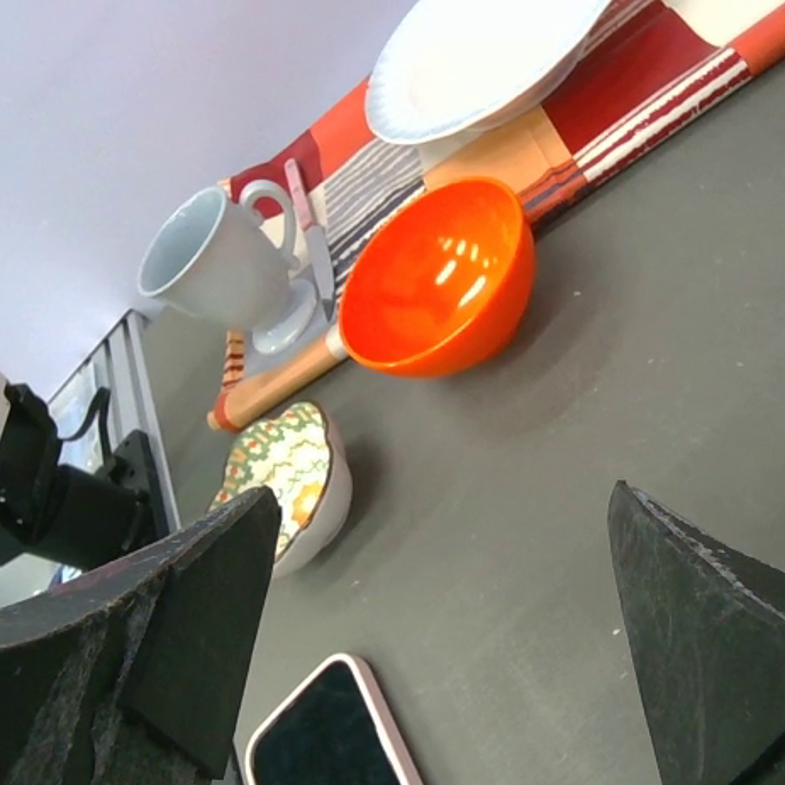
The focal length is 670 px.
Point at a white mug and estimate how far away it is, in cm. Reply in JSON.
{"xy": [211, 263], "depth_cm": 40.7}
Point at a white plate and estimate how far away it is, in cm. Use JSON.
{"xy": [458, 60], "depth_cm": 48.5}
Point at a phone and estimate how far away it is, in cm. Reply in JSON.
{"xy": [328, 753], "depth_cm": 28.5}
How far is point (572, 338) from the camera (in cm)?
32.8
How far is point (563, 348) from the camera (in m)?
0.33
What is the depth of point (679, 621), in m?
0.10
